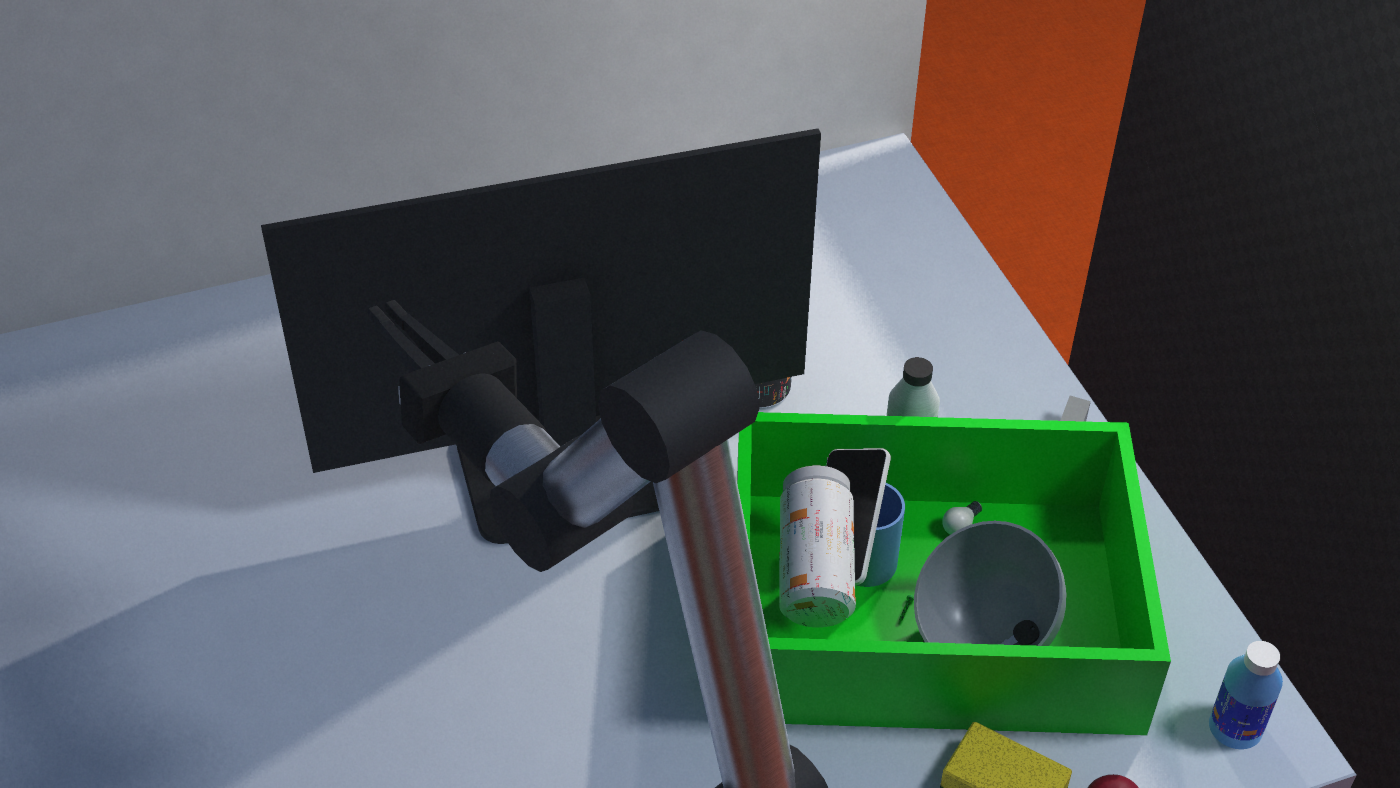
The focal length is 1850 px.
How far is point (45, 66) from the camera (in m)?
1.94
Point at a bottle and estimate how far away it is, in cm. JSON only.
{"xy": [1247, 697], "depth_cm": 171.3}
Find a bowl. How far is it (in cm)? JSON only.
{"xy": [989, 586], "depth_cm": 186.0}
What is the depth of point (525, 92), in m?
2.17
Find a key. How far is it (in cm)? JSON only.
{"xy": [1023, 634], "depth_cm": 181.6}
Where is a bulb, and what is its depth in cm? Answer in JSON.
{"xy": [960, 517], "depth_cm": 192.7}
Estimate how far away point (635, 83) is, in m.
2.22
